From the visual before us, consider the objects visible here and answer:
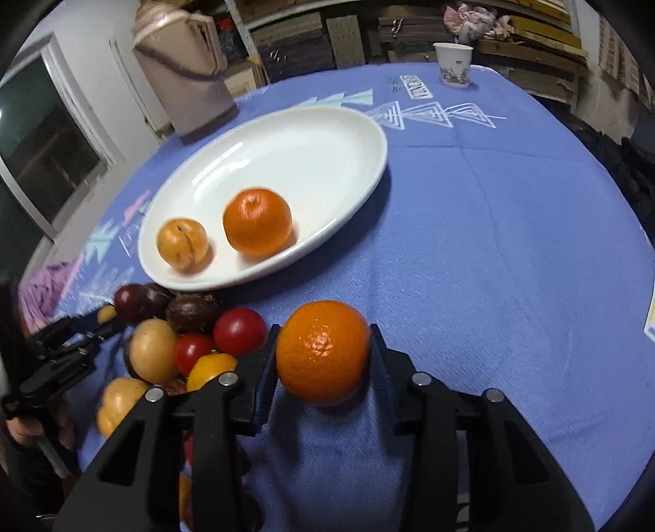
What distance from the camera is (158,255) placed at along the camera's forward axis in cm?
19.9

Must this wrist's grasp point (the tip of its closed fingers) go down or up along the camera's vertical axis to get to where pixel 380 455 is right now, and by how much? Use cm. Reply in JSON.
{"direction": "down", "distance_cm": 5.3}

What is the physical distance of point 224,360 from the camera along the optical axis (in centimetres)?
11.5

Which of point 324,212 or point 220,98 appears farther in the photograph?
point 220,98

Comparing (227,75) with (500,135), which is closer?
(500,135)

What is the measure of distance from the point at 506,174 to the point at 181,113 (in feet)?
1.900

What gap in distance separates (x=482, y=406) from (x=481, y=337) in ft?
0.210

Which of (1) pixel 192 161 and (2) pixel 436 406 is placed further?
(1) pixel 192 161

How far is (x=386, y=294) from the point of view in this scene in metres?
0.145

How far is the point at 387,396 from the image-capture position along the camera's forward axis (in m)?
0.074

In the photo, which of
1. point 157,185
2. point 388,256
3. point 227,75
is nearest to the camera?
point 388,256

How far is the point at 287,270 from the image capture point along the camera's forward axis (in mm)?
175

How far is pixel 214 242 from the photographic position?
207mm

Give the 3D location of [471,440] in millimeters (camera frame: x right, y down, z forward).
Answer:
(48, 56, 57)

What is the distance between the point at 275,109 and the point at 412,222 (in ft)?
1.314

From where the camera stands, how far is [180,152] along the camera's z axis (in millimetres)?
444

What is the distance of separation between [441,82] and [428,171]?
321 mm

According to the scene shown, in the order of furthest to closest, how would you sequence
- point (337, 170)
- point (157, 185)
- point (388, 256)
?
1. point (157, 185)
2. point (337, 170)
3. point (388, 256)

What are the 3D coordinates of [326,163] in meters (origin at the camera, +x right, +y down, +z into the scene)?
(0.003, -0.103, 0.228)

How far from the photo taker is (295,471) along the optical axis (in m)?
0.099

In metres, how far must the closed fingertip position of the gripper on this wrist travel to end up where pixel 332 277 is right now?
0.046

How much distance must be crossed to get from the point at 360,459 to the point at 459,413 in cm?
6.5

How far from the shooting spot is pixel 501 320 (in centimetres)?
11.4

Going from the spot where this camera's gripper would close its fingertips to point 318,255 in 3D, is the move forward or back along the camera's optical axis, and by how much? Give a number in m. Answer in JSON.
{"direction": "forward", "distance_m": 0.046}

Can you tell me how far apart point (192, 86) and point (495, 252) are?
0.565m

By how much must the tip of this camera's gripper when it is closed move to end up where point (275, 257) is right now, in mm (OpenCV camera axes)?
(-28, -43, 8)

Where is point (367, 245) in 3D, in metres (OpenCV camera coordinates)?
(0.030, -0.017, 0.169)
